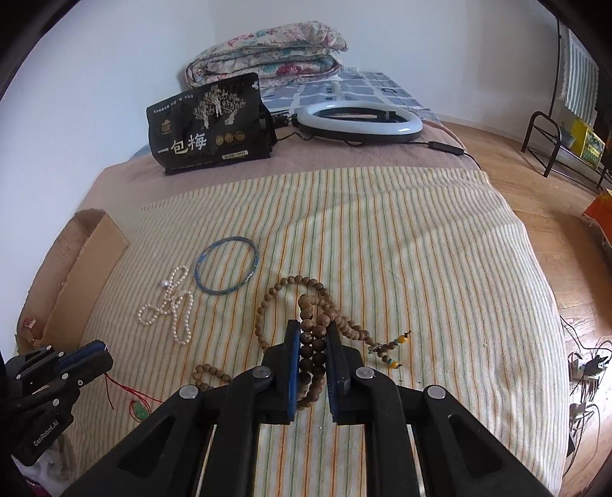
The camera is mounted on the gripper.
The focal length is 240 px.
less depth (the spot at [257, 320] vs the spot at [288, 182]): The spot at [257, 320]
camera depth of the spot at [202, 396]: 6.5 cm
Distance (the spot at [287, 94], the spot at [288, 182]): 67.7 cm
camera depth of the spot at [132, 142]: 61.4 cm
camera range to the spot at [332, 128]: 33.9 cm
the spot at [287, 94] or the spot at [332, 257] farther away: The spot at [287, 94]
